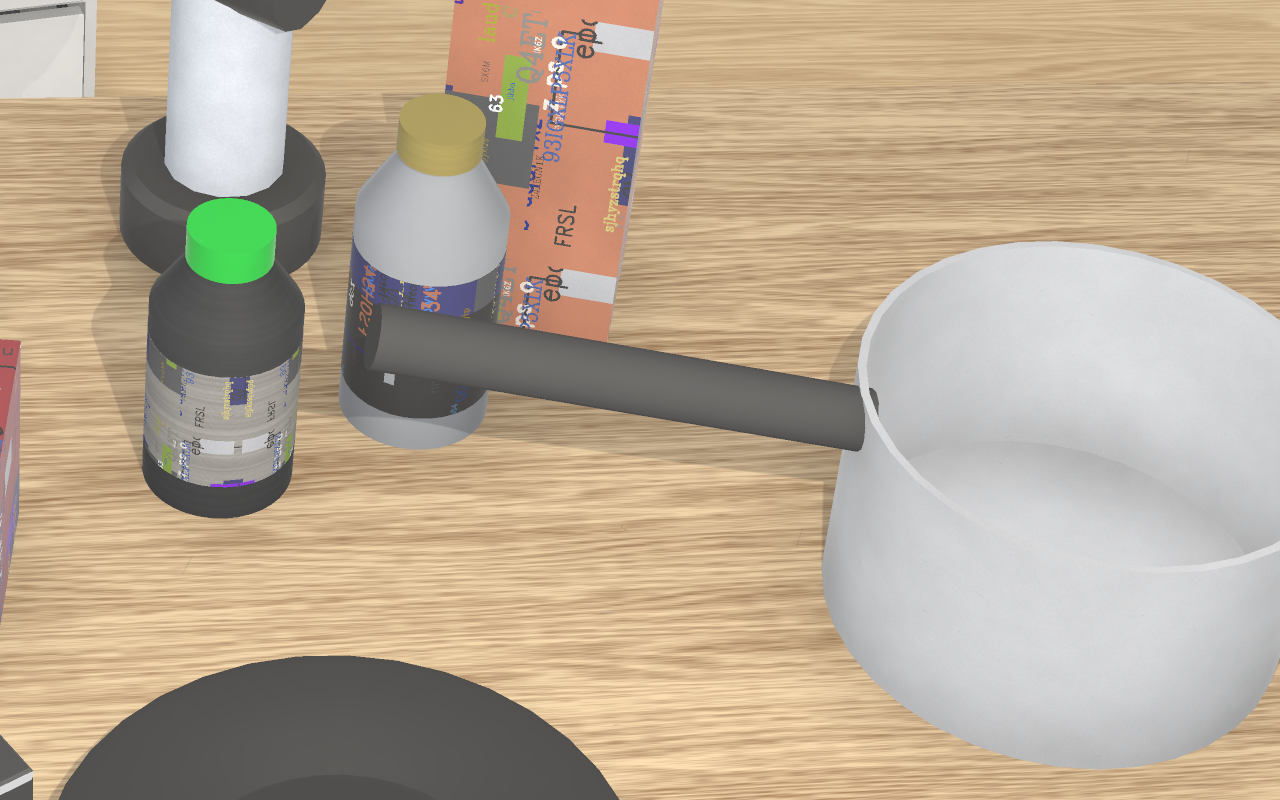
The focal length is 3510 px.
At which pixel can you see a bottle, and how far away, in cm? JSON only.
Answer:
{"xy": [425, 263], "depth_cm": 121.2}

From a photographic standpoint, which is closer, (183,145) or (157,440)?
(157,440)

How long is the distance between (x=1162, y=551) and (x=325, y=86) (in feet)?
4.68

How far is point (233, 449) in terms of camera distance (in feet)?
3.96

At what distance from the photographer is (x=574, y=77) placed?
124.2 cm

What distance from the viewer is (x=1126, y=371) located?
1.28 meters

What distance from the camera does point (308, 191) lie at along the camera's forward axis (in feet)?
4.33

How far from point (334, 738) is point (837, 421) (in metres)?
0.20

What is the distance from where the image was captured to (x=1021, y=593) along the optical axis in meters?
1.14

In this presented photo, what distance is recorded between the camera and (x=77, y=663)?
1.17 meters

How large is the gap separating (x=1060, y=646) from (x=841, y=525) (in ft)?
0.32

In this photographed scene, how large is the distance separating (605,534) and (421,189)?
14.2 cm

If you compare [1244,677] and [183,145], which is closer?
[1244,677]

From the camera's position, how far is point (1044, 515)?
1.28 m

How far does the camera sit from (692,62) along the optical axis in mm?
2682

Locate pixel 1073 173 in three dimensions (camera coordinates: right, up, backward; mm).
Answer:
(179, 93, -1446)

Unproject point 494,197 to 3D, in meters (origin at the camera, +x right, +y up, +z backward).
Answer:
(-0.051, 0.071, -1.222)

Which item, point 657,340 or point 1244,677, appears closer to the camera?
point 1244,677
